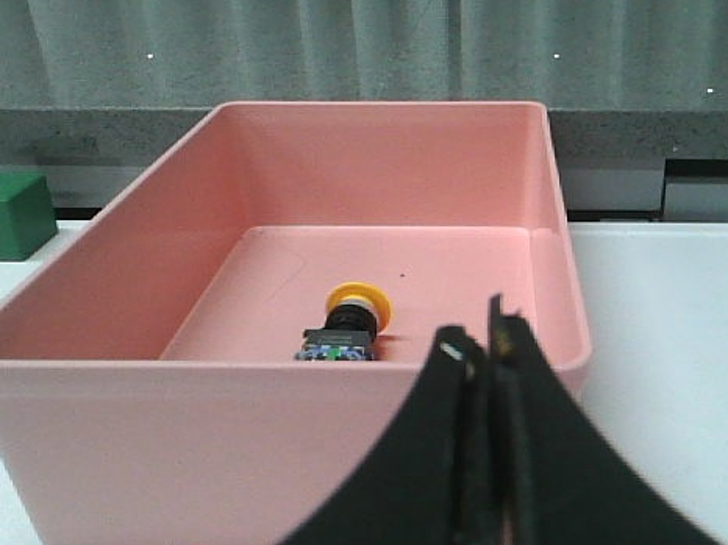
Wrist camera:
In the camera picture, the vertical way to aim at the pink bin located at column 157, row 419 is down.
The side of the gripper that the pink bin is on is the left.
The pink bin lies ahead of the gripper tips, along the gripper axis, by 0.14 m.
